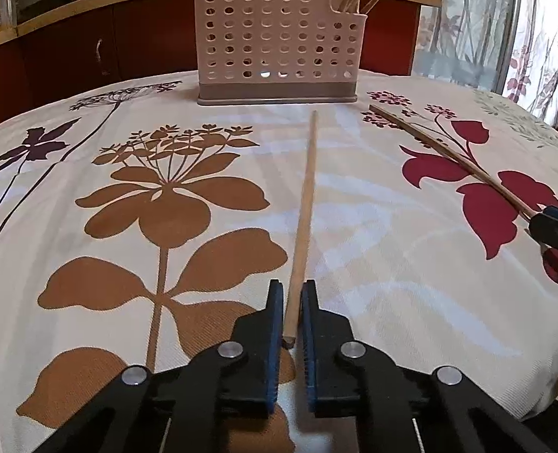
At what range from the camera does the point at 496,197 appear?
0.641 feet

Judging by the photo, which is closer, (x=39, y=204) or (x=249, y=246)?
(x=249, y=246)

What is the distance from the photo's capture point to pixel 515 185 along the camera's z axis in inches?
8.25

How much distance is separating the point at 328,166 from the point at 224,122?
0.393ft

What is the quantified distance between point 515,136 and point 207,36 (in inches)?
15.36

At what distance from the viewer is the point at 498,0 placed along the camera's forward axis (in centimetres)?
89.3

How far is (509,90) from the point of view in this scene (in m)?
1.17

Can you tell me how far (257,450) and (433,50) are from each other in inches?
62.29

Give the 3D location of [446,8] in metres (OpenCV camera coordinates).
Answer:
(0.768, -1.008, 1.005)

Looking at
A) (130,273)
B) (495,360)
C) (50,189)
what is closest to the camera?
(495,360)

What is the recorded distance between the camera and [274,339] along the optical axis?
0.09 m

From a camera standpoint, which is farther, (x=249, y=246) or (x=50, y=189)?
(x=50, y=189)

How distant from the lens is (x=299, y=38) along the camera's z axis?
272 millimetres

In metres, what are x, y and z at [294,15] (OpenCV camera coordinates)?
(0.013, -0.208, 0.254)

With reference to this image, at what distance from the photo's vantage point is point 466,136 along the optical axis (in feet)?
0.92

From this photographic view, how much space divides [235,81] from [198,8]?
91 millimetres

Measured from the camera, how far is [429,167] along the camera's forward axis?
222 mm

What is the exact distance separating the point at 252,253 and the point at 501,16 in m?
1.70

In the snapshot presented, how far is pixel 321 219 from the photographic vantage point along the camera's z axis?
0.563 ft

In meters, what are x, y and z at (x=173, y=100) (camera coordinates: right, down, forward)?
(-0.127, -0.148, 0.330)

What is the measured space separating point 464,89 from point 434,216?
17.53 inches

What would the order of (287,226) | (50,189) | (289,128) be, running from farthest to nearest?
1. (289,128)
2. (50,189)
3. (287,226)

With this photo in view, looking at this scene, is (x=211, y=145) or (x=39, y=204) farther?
(x=211, y=145)
